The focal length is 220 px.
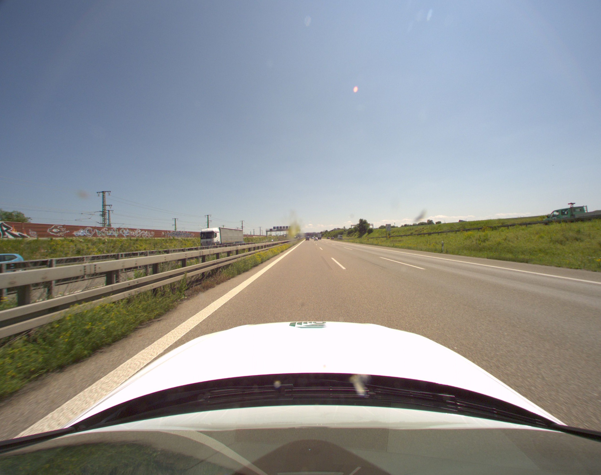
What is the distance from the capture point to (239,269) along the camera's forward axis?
9.69m

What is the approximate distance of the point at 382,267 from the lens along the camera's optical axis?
11.2 meters

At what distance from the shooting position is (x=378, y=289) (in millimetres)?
6439

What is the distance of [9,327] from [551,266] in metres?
17.4

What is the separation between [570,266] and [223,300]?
15.4m

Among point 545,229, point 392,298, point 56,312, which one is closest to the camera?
point 56,312

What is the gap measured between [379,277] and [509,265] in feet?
26.5

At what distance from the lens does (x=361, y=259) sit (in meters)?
15.3

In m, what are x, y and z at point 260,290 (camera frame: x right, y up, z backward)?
(-1.25, -1.54, -6.42)

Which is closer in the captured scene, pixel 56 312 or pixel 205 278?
pixel 56 312

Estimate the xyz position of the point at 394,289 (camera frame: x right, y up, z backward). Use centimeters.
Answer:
(258, -151, -643)

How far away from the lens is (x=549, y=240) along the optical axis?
60.3 ft

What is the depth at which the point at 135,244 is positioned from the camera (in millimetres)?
44938

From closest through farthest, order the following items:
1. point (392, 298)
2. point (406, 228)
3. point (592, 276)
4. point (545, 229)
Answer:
point (392, 298)
point (592, 276)
point (545, 229)
point (406, 228)

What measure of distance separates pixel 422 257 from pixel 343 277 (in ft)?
36.1

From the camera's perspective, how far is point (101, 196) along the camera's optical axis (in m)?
51.8

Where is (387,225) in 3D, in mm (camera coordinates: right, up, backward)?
(19930, 2642, -53928)

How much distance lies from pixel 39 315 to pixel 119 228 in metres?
54.0

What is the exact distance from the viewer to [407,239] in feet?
142

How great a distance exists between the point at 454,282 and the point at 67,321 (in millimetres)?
9214

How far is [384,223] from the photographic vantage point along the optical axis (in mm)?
54382

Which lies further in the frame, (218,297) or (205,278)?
(205,278)

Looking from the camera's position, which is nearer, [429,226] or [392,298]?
[392,298]
